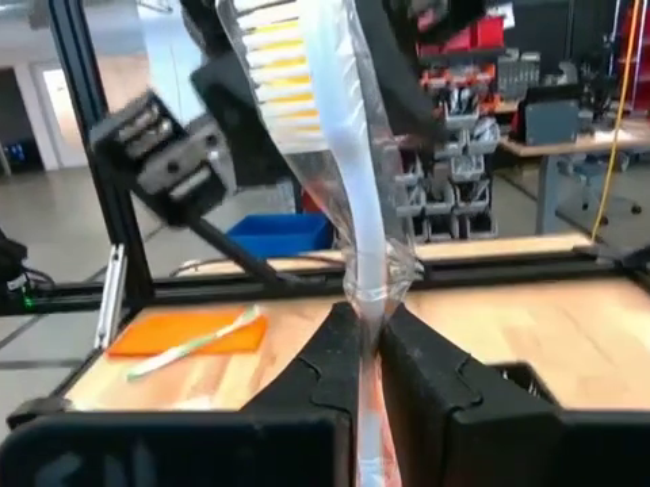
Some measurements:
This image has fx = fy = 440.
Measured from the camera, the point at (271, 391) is 6.3 centimetres away.
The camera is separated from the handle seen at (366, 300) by 9.7 centimetres.
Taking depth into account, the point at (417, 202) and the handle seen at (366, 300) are 218.2 centimetres apart.
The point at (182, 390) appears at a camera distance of 48.3 centimetres.
